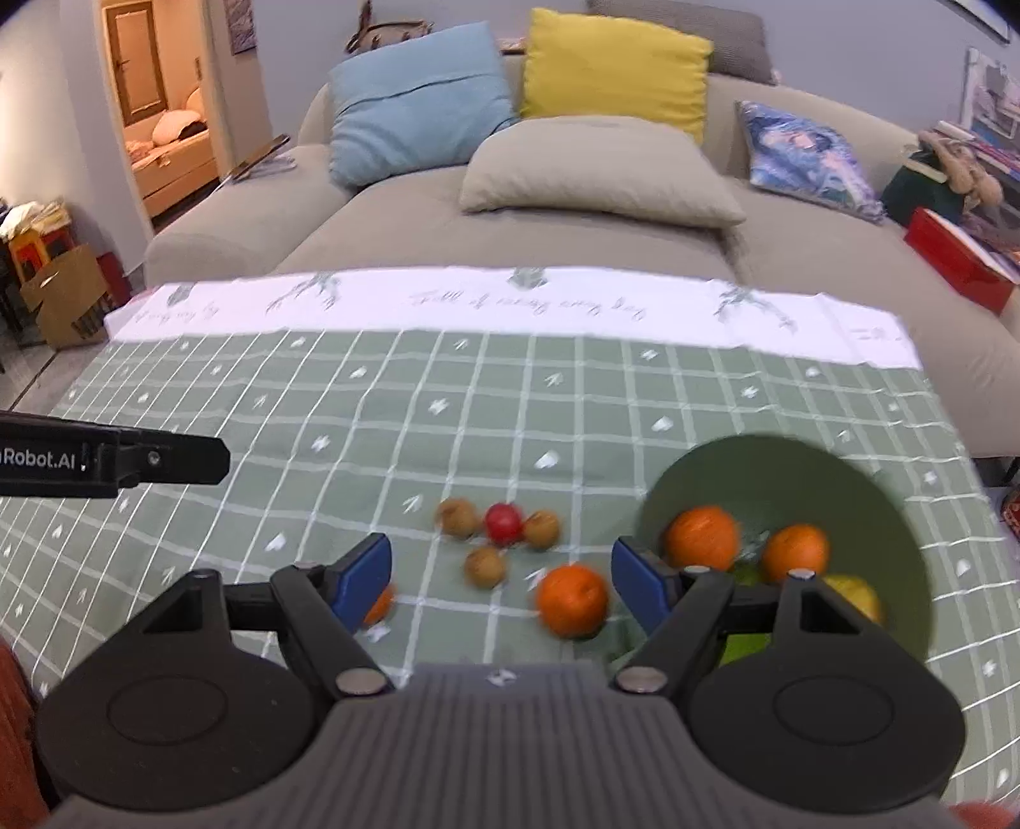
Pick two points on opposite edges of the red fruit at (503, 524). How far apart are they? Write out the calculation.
Actual size ~ 2.8 cm
Opposite edges: (503, 503), (503, 546)
Size in the image = 546 - 503 = 43 px
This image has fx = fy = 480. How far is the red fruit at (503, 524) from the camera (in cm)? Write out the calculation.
Distance from the camera = focal length * actual size / size in the image = 480 * 2.8 / 43 = 31.3 cm
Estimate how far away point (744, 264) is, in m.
0.63
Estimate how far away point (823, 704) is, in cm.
4.4
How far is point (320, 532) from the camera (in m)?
0.33
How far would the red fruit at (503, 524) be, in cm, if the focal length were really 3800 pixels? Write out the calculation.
Distance from the camera = focal length * actual size / size in the image = 3800 * 2.8 / 43 = 247.4 cm
